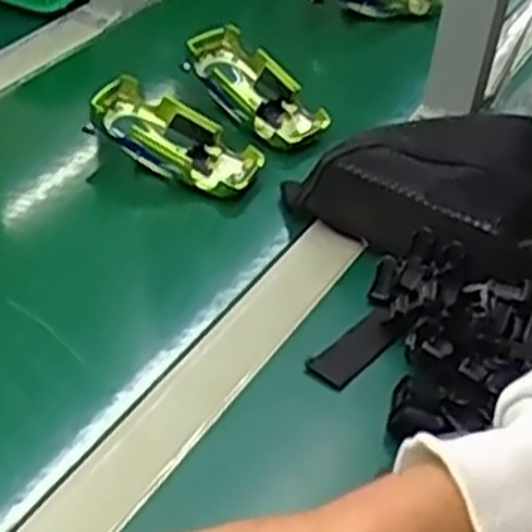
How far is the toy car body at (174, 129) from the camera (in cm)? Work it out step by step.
Edges: (95, 93), (250, 186)
Physical size ≈ 13.7 cm
Size in the image = sqrt((250 - 95)^2 + (186 - 93)^2) = 181 px
Focal length ≈ 910 px
Depth = focal length * physical size / size in the image = 910 * 13.7 / 181 = 68.9 cm
